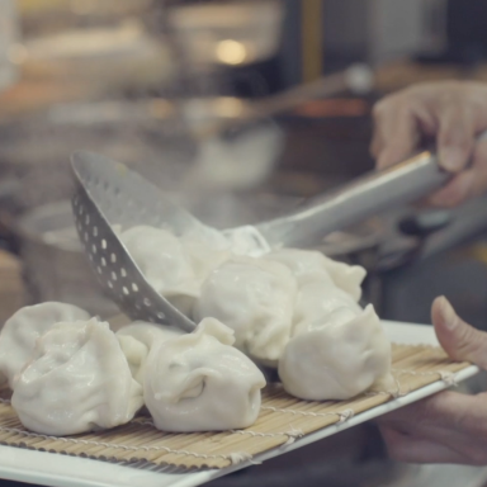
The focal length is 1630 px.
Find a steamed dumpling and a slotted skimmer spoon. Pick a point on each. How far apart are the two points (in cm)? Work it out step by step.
Steamed dumpling: pixel (76, 382), depth ≈ 83.2 cm
Slotted skimmer spoon: pixel (152, 208), depth ≈ 99.5 cm
Gap across the image ≈ 10.0 cm
Depth gap = 99.5 − 83.2 = 16.3 cm
Distance = √(gap across the image² + depth gap²) = √(10.0² + 16.3²) = 19.1 cm
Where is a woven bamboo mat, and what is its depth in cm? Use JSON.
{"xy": [133, 436], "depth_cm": 82.8}
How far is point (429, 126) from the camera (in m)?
1.181
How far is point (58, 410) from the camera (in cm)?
82.3
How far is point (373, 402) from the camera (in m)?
0.855
